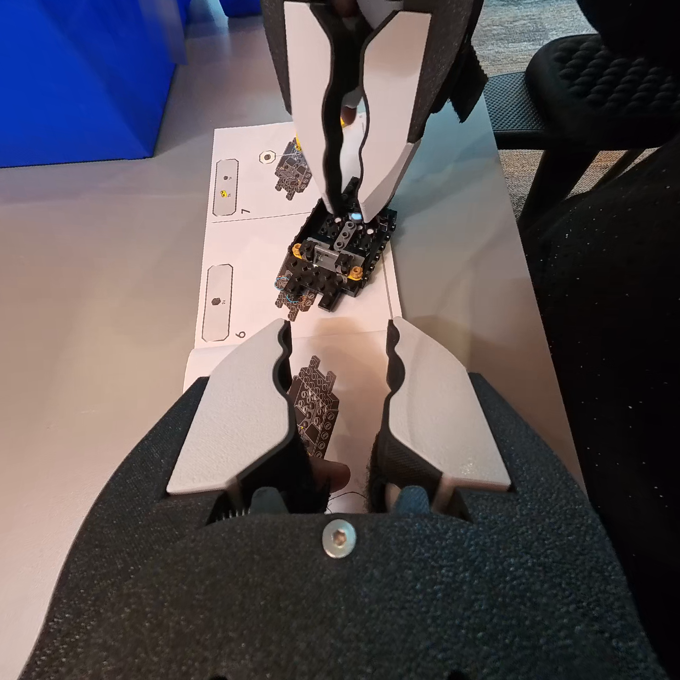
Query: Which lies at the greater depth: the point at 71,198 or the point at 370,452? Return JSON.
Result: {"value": "point at 71,198"}
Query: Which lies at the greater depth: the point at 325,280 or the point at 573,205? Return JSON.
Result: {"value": "point at 573,205"}
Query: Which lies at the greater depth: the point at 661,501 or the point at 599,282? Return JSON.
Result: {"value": "point at 599,282"}
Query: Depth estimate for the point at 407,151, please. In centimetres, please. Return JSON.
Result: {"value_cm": 13.9}
